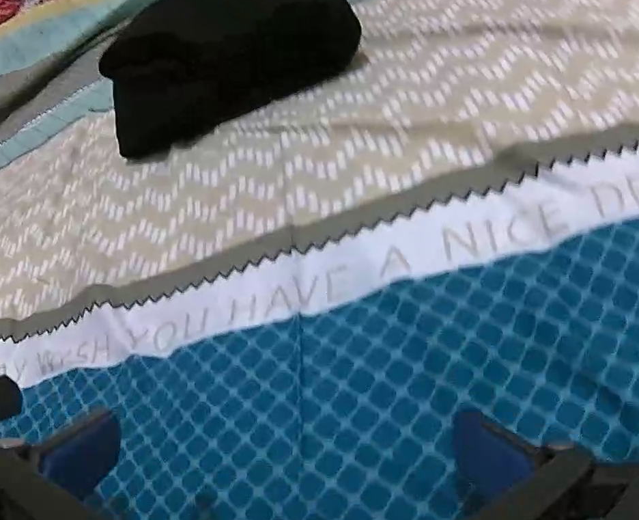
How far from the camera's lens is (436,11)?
0.37 m

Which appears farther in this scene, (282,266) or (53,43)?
(53,43)

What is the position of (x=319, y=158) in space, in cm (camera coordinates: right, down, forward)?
(0.0, -6.4, 31.7)

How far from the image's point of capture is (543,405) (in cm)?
17.4

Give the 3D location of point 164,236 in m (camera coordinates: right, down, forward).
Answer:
(-0.105, -0.016, 0.334)

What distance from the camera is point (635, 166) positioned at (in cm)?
21.3

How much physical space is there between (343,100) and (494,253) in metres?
0.18

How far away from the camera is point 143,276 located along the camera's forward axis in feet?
1.02

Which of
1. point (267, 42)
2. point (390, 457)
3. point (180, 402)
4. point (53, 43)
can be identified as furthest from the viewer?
point (53, 43)

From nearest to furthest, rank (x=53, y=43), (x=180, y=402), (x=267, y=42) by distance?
(x=180, y=402)
(x=267, y=42)
(x=53, y=43)

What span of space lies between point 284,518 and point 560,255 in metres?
0.16

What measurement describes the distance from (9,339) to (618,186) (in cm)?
39.6

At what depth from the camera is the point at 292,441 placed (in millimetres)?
199

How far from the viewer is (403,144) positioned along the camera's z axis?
0.29 metres

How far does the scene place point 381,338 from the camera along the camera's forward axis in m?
0.22

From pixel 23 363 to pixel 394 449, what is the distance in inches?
10.45

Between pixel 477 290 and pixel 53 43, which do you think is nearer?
pixel 477 290

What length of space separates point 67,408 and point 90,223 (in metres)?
0.16

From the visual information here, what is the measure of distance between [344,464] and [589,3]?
0.36 m

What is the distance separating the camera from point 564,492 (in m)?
0.07

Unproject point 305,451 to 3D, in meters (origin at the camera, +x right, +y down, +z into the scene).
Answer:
(-0.005, 0.077, 0.195)

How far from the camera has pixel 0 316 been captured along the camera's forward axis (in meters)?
0.34

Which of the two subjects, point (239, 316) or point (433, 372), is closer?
point (433, 372)
